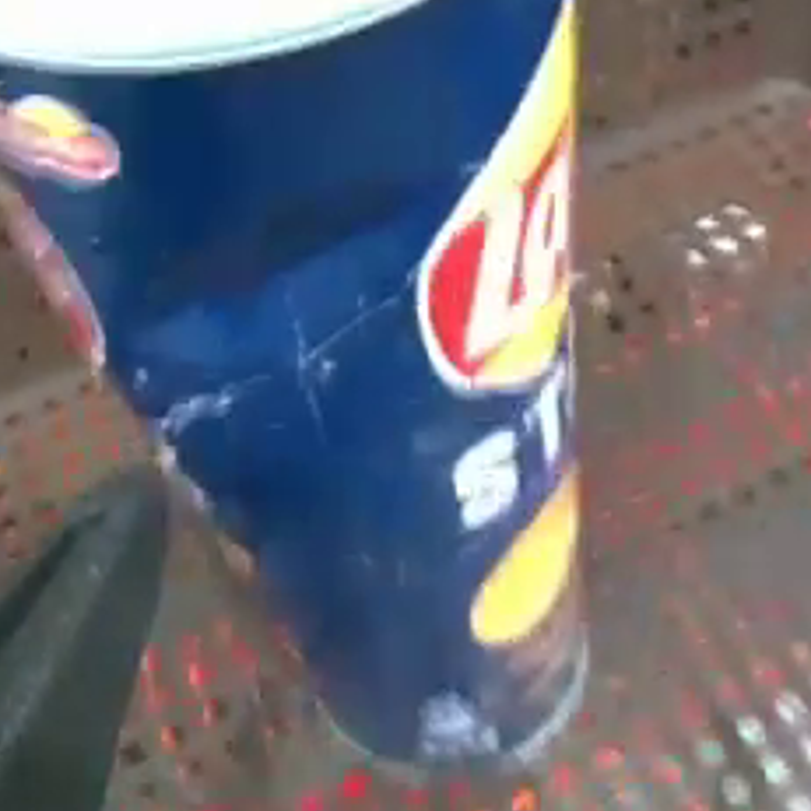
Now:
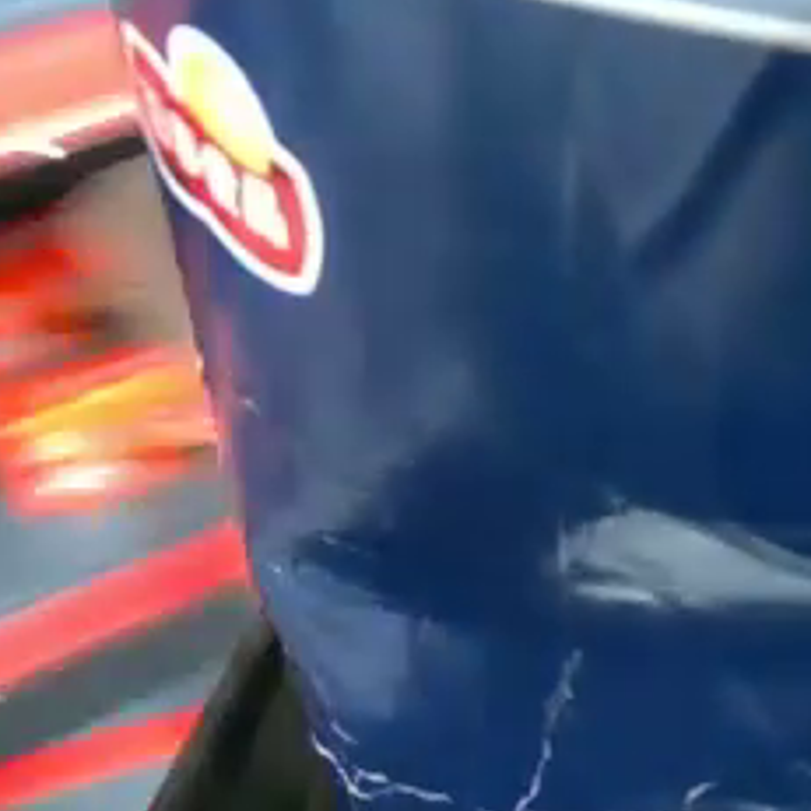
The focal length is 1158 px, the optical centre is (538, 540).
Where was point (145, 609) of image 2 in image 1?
hidden
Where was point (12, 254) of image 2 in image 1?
out of view
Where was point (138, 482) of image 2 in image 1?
hidden
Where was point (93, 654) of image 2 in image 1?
hidden
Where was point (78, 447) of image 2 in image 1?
out of view
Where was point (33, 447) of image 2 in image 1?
out of view
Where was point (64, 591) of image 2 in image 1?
out of view
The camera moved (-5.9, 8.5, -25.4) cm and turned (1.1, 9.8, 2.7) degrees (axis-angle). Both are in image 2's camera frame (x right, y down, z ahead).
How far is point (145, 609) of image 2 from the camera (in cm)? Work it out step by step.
Same point in image 1: hidden, so can't triangulate
Estimated depth: about 77.3 cm
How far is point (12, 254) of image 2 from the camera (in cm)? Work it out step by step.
Same point in image 1: out of view, so can't triangulate
Estimated depth: about 75.8 cm
